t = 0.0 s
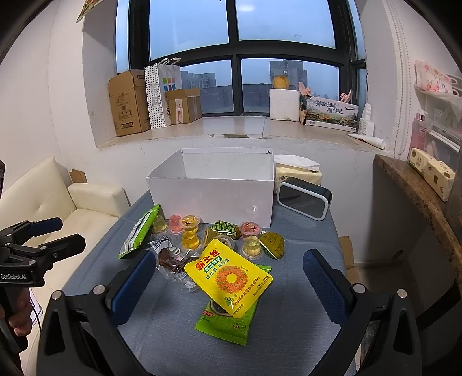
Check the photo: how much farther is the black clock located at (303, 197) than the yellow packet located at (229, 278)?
13.8 centimetres.
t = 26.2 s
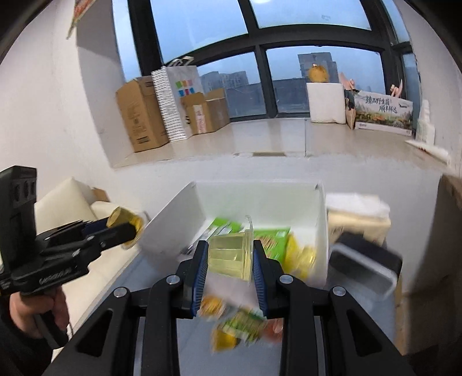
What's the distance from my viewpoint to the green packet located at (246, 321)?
20.6 centimetres.
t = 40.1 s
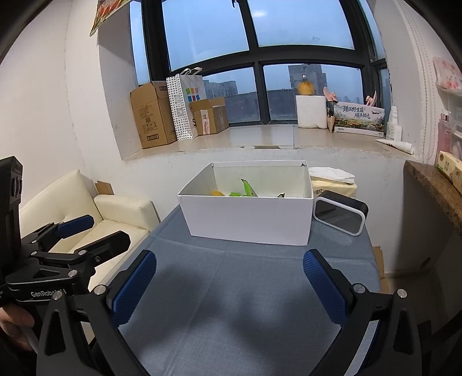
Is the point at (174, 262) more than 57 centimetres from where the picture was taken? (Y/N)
N.
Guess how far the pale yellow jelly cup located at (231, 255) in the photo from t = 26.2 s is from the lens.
12.3 centimetres.
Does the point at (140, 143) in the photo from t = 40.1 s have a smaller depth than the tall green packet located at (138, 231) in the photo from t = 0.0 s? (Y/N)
N.
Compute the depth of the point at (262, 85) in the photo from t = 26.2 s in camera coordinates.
79.2 centimetres.
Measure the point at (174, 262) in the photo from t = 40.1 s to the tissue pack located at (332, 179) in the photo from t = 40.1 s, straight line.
42.9 centimetres.
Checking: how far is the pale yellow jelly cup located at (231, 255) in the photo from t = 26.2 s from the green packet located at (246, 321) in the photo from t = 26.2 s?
15.6 centimetres.
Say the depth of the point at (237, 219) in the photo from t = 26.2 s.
41.7 centimetres.
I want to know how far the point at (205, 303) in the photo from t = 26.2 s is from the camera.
24.3 centimetres.
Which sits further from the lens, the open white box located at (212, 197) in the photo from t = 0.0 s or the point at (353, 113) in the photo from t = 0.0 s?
The point at (353, 113) in the photo from t = 0.0 s.
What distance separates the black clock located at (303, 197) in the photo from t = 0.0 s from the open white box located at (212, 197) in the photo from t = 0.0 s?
21.2 centimetres.
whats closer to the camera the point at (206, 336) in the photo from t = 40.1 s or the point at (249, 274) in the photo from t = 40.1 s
The point at (206, 336) in the photo from t = 40.1 s.
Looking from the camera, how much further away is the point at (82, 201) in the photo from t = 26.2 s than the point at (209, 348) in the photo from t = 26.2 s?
73.9 centimetres.
